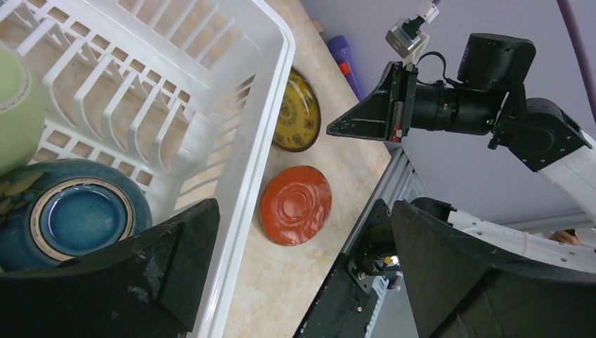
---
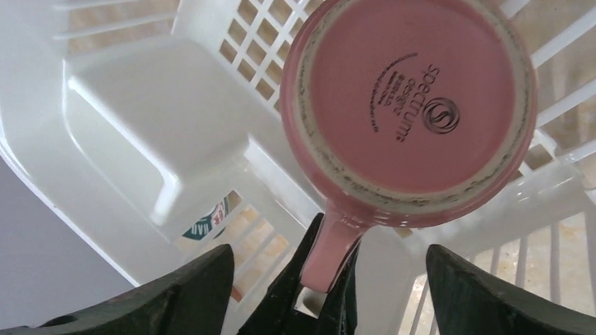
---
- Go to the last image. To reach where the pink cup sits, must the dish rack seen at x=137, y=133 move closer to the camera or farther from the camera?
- closer
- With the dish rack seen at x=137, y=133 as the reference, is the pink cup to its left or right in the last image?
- right
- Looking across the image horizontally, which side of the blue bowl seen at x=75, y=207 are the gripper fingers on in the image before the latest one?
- right
